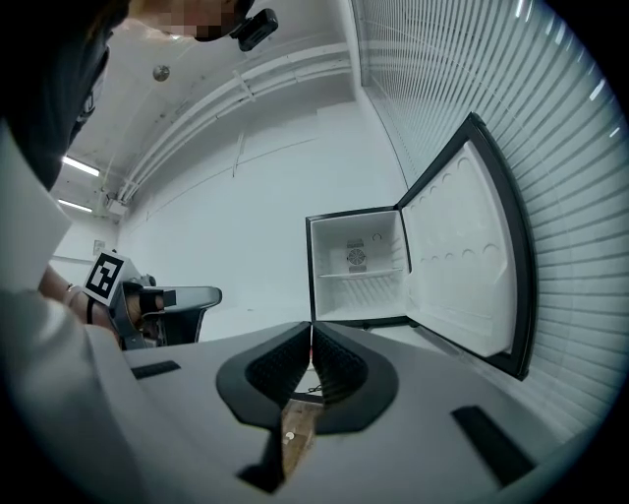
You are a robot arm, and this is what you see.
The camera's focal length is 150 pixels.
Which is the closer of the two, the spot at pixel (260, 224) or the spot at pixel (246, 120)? spot at pixel (260, 224)
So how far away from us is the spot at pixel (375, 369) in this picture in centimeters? 5
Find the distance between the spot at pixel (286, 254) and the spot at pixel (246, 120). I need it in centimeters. 199
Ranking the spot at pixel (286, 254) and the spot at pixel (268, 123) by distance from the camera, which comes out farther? spot at pixel (268, 123)
